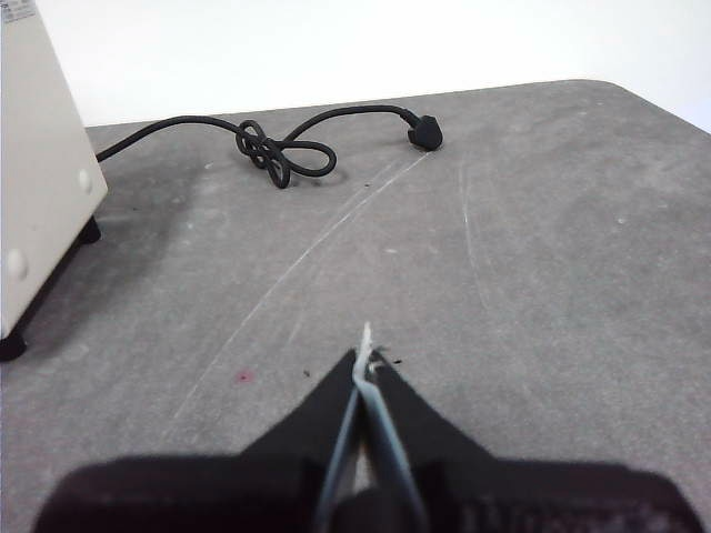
the spot at column 26, row 179 z distance from camera = 31.4 cm
further back: the spot at column 602, row 293 or the spot at column 484, row 247 = The spot at column 484, row 247
farther of the spot at column 659, row 359 and the spot at column 523, row 126 = The spot at column 523, row 126
lens-to-spot at column 40, row 107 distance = 33.7 cm
direct distance the spot at column 40, row 107–the spot at column 602, row 293 = 39.1 cm
true distance the spot at column 26, row 179 to the spot at column 659, row 359 = 38.9 cm
the spot at column 27, row 106 depth estimate = 32.3 cm
